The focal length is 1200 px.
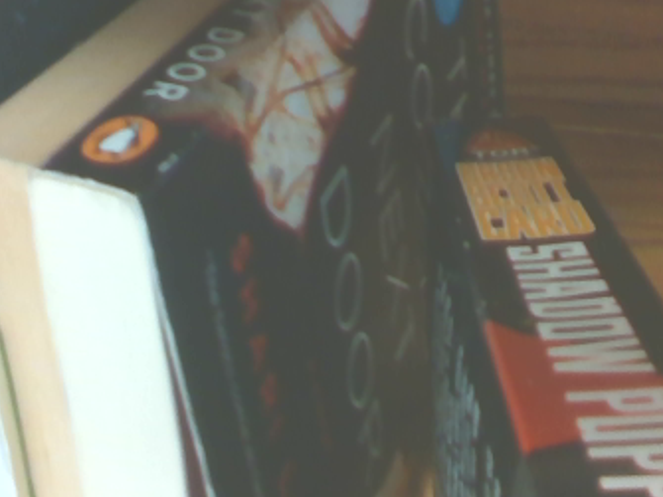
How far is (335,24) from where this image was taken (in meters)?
0.202

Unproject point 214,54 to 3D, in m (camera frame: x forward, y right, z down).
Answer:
(0.176, -0.017, -0.029)

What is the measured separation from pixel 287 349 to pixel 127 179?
0.052 m

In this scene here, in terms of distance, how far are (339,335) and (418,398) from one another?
5.1cm

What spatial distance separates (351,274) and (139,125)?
0.066 m

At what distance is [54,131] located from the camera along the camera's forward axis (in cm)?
15.4

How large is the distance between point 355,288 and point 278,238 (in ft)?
0.123

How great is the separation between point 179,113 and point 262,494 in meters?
0.058

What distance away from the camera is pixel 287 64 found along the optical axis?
18.3 centimetres

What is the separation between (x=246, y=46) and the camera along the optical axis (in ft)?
0.585

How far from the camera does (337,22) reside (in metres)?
0.203

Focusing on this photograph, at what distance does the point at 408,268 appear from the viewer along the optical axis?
9.65 inches

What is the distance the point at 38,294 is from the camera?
152 mm

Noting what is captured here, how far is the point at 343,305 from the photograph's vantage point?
20.9 cm

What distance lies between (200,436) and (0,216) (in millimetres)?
39

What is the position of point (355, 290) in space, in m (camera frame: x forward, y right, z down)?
(0.215, 0.004, 0.007)

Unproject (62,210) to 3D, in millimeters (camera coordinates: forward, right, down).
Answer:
(145, -33, -5)

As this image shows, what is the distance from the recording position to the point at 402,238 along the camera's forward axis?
0.240 meters
